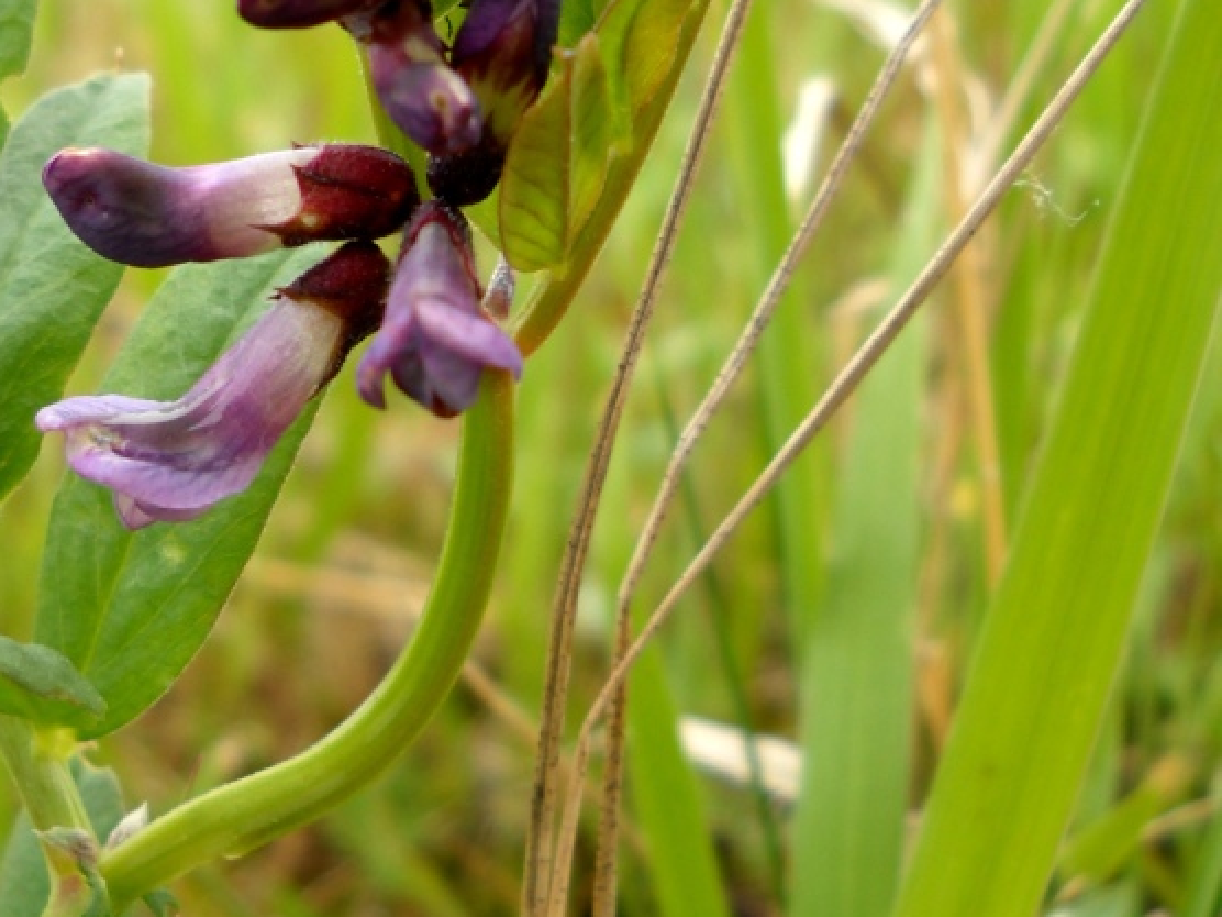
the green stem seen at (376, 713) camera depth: 0.114 m
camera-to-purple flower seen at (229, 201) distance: 0.115 m
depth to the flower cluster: 0.108 m
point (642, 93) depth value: 0.116 m
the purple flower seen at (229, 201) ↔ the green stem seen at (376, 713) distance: 0.021 m
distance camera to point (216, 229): 0.115 m
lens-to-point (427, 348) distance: 0.105 m
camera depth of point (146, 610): 0.128 m
